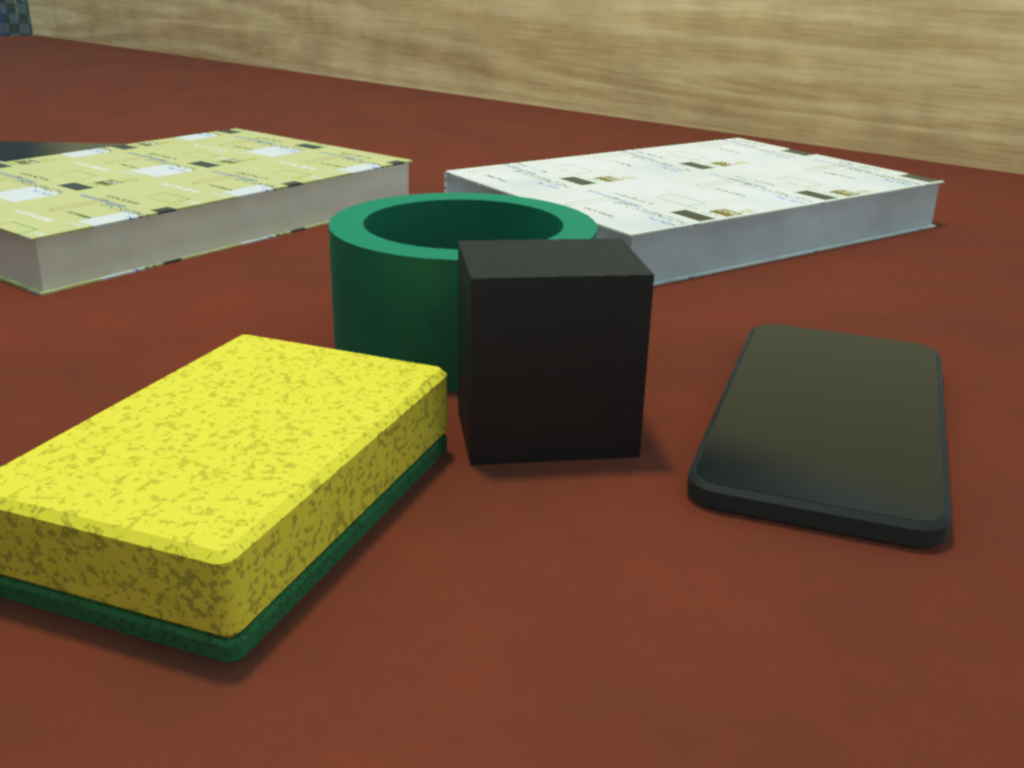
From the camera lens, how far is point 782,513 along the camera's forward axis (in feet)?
0.912

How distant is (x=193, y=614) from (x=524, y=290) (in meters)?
0.126

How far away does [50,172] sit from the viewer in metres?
0.557

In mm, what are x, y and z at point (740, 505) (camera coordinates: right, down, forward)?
(63, 34, 281)

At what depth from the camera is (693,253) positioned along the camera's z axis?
48.8cm

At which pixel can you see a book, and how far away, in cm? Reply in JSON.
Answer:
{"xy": [173, 202], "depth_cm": 49.9}

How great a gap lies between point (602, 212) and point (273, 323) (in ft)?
0.564

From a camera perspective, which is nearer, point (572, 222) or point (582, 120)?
point (572, 222)

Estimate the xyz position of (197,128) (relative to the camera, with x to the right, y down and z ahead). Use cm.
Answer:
(-26.2, -21.3, 84.9)

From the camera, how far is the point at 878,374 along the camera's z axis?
36.1cm

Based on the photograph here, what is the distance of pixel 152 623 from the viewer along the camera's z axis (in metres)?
0.225

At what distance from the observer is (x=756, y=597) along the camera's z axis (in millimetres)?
248

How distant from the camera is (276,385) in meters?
0.290

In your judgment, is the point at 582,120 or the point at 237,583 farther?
the point at 582,120

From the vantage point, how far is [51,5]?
1562 mm

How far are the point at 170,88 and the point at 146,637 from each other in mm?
965

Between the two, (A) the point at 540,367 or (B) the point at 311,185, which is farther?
(B) the point at 311,185

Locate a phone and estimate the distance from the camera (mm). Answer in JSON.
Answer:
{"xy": [831, 437], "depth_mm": 313}

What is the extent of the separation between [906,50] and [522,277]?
24.12 inches
